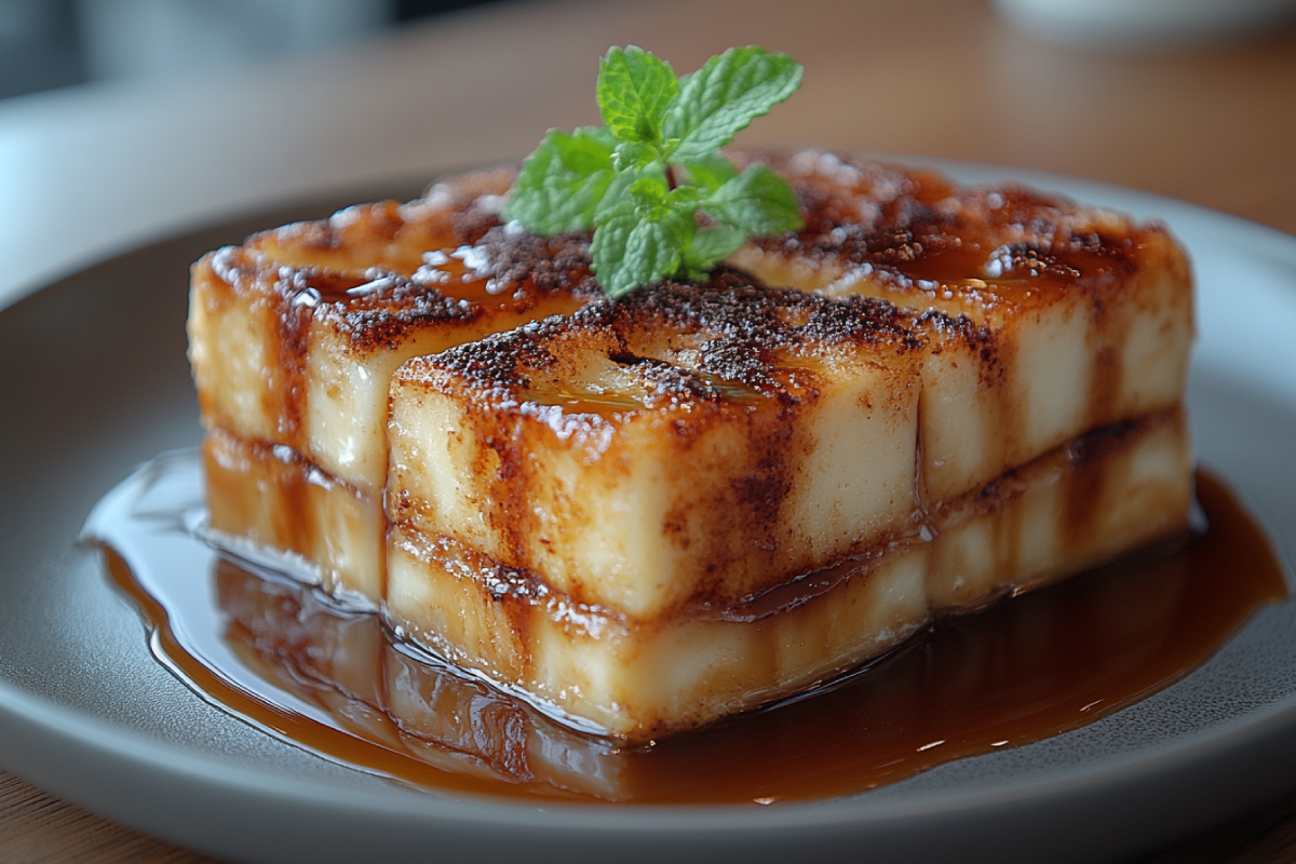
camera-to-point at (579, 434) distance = 0.206 m
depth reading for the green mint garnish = 0.242 m
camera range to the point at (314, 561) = 0.247 m
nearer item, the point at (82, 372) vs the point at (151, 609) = The point at (151, 609)
